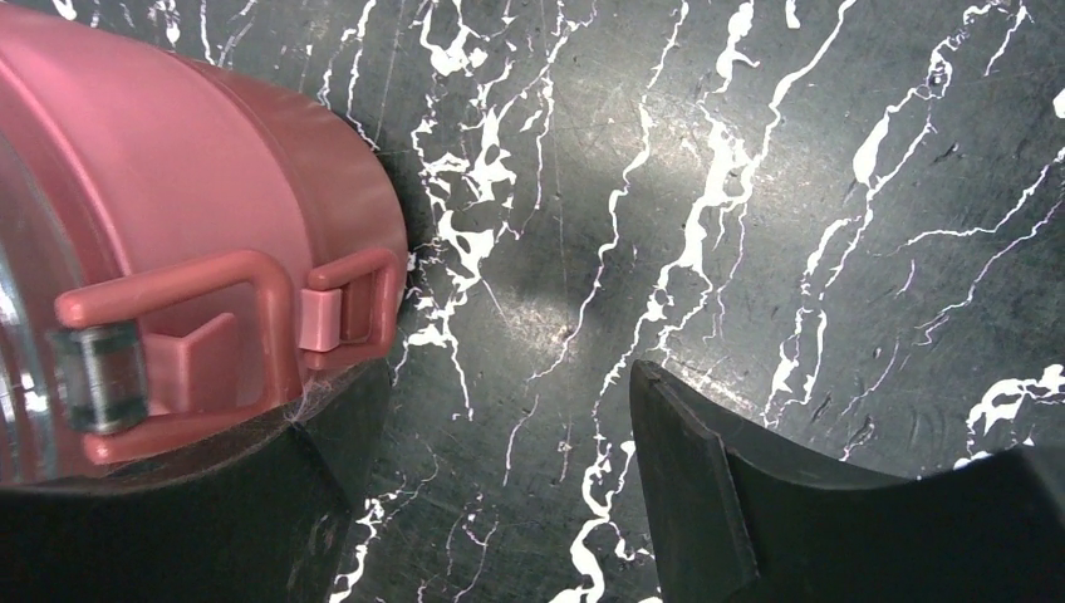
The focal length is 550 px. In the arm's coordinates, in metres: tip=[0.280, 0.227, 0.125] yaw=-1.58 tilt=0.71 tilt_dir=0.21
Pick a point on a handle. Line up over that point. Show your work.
Handle: pixel (131, 295)
Where the gripper would land: (556, 301)
Error right in the image ~ -0.050 m
Error up in the image ~ 0.030 m
Image right, in the arm's axes = (cos(yaw), sin(yaw)) = (cos(-1.58), sin(-1.58)) = (-0.009, -1.000)
Image up, in the arm's axes = (-sin(yaw), cos(yaw)) = (1.000, -0.009)
Move = error right * image right + error up * image up = -0.050 * (-0.009, -1.000) + 0.030 * (1.000, -0.009) = (0.030, 0.050) m
Goal = tip + move = (0.280, 0.227) + (0.030, 0.050) = (0.310, 0.277) m
Length of the move = sqrt(0.030**2 + 0.050**2) = 0.058 m
Lined up to begin with (within 0.02 m)? 0.058 >= 0.02, so no
